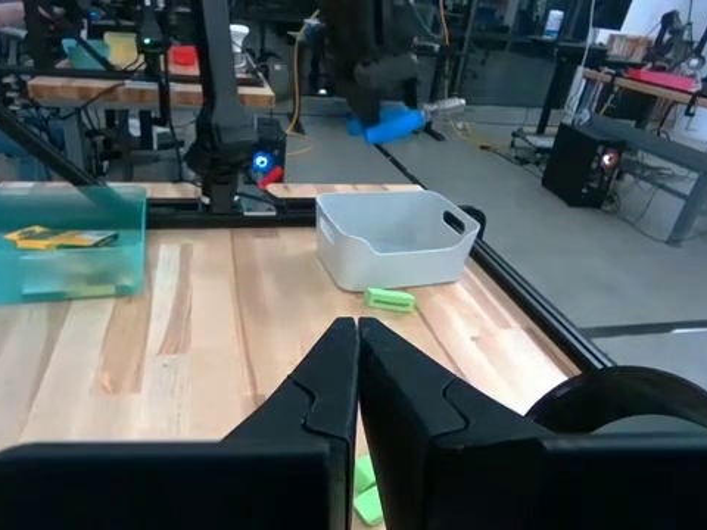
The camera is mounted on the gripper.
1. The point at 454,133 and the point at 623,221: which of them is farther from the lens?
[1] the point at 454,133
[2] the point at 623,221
1
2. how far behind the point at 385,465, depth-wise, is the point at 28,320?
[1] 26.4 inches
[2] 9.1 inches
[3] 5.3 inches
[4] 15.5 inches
4
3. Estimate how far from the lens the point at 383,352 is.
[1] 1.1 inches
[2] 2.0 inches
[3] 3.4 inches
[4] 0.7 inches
3
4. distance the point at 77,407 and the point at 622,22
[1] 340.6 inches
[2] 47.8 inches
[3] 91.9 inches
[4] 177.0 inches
4
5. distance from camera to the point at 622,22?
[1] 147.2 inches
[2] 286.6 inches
1
